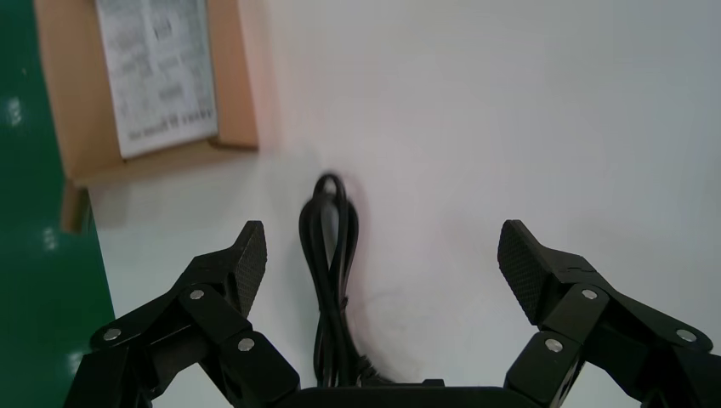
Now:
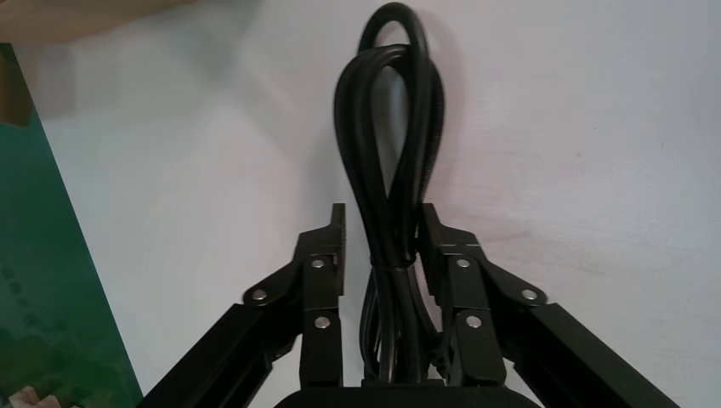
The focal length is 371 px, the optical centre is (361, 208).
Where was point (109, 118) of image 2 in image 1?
[149, 229]
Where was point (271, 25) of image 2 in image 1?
[257, 181]
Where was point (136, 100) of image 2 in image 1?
[170, 219]
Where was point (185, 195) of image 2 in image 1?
hidden
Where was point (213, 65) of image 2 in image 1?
[222, 200]
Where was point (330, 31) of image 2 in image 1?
[289, 185]
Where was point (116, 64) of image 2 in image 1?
[160, 197]
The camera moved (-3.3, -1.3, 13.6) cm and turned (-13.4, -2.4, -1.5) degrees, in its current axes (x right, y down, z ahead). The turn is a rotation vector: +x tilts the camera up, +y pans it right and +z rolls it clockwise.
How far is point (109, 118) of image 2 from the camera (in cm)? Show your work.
Match in image 1: (149, 229)
Lens distortion: small
Corrected for the turn = (149, 229) rotated by (13.4, 2.4, 1.5) degrees = (167, 137)
Disparity in x = 167 - 109 = 58 px
Pixels from centre = 167 - 361 = -194 px
Depth = (focal length · move right - pixels from centre · move ahead) / disparity = (371 · (-3.3) - (-194) · 13.6) / 58 = (-1224.3 - (-2638.4)) / 58 = 1414.1 / 58 = 24.4 cm
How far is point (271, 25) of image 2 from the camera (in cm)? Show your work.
Match in image 1: (257, 181)
Lens distortion: small
Corrected for the turn = (257, 181) rotated by (13.4, 2.4, 1.5) degrees = (271, 89)
Disparity in y = 89 - 25 = 64 px
Pixels from centre = 89 - 208 = -119 px
Depth = (focal length · move down - pixels from centre · move ahead) / disparity = (371 · (-1.3) - (-119) · 13.6) / 64 = (-482.3 - (-1618.4)) / 64 = 1136.1 / 64 = 17.8 cm
